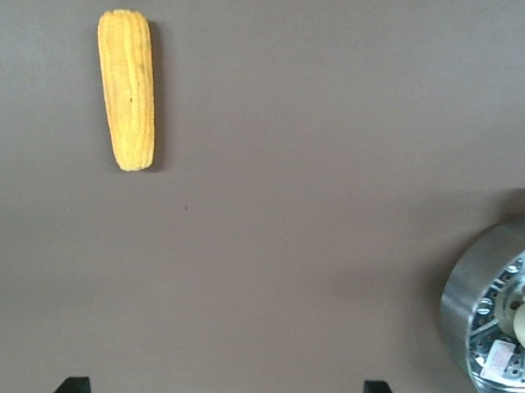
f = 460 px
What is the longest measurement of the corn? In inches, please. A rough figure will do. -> about 6 inches
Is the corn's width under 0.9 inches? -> no
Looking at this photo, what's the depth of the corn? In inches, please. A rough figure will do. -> about 17 inches
